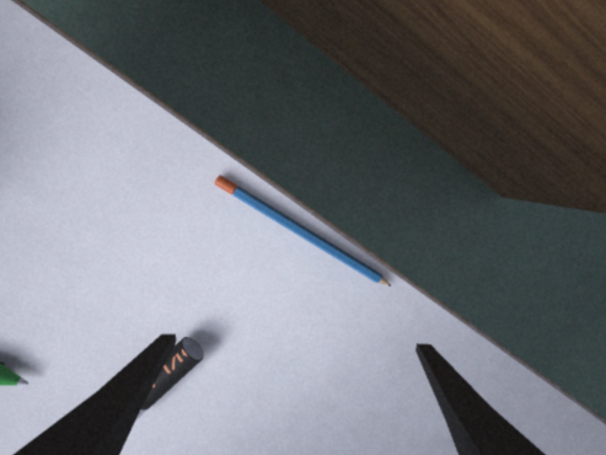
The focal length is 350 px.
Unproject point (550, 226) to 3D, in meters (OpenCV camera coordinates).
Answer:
(0.701, -0.001, 0.999)

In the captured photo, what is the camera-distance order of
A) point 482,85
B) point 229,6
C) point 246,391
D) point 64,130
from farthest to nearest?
point 229,6
point 482,85
point 246,391
point 64,130

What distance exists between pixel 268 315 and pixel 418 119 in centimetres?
75.1

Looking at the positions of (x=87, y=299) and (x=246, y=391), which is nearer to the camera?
(x=87, y=299)

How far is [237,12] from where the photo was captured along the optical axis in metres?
0.844

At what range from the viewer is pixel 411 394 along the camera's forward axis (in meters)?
0.282

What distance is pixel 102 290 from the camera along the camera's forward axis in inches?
9.82

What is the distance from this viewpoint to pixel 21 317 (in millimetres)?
249

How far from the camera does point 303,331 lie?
266 mm

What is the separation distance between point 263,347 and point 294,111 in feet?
2.421

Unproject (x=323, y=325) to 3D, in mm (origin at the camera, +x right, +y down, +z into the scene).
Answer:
(16, 74, 266)

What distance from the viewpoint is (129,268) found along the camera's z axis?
24.8 cm

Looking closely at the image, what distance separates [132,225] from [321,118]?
28.92 inches

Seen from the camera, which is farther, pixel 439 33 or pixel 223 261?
pixel 439 33

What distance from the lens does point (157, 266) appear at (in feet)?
0.817

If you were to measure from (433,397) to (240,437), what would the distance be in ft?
0.519

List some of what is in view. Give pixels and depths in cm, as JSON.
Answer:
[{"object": "battery", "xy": [173, 370], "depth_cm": 24.2}, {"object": "pencil", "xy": [299, 229], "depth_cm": 24.4}]

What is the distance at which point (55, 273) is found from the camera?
0.245 meters
